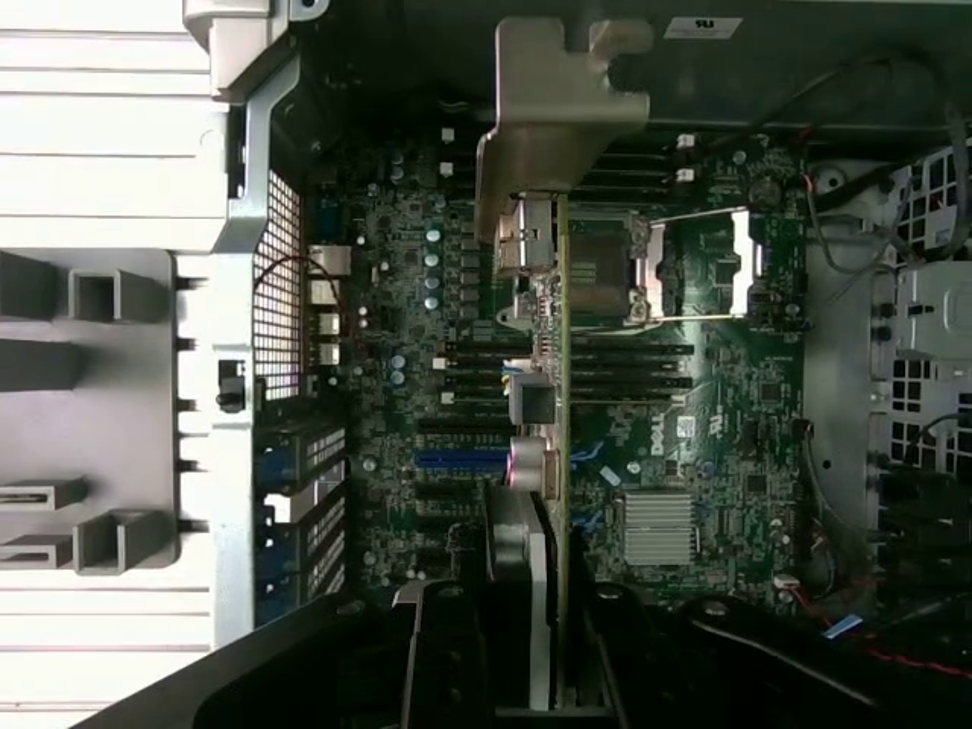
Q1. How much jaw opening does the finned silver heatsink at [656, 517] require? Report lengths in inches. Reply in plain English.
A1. roughly 1.7 inches

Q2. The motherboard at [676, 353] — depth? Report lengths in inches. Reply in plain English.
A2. I'd say 14.6 inches.

